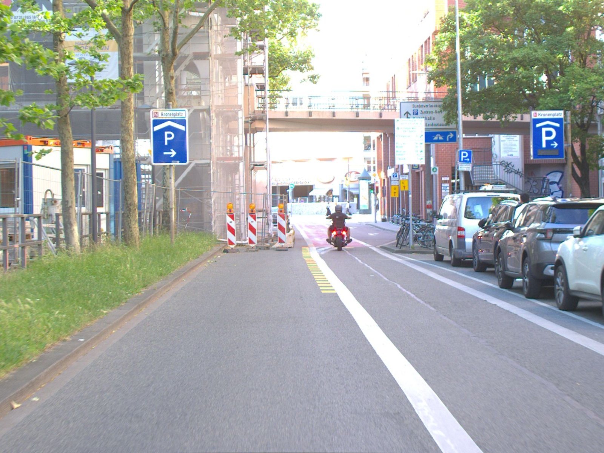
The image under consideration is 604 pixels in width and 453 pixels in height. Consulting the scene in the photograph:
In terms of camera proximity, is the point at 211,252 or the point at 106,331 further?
the point at 211,252

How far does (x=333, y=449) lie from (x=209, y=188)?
50.3m

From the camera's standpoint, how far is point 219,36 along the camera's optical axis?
48.0 m

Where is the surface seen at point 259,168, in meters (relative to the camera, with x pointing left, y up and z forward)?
(1.98, 2.67, 59.69)

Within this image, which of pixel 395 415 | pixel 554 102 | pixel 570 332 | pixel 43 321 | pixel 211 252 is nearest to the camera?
pixel 395 415

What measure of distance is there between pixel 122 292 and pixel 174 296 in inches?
134

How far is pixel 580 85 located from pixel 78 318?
3020 centimetres

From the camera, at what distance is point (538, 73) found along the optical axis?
41237 millimetres

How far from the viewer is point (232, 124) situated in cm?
4886

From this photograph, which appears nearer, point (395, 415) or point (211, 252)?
point (395, 415)

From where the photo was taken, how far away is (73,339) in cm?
1341

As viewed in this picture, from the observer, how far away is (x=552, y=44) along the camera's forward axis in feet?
140

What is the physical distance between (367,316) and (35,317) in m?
6.44

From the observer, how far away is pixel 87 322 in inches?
573

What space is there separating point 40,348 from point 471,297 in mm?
11171

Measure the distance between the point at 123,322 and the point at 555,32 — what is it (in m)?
31.2

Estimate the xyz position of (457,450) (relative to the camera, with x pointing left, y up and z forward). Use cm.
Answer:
(-99, -141, 824)

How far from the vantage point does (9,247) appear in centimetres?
2338

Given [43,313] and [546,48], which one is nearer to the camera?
[43,313]

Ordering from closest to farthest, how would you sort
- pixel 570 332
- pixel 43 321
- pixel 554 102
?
pixel 43 321 → pixel 570 332 → pixel 554 102

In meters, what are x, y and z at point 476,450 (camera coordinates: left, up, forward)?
(-1.11, -1.41, 8.25)

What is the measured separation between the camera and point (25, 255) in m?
23.1

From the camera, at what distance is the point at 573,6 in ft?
140
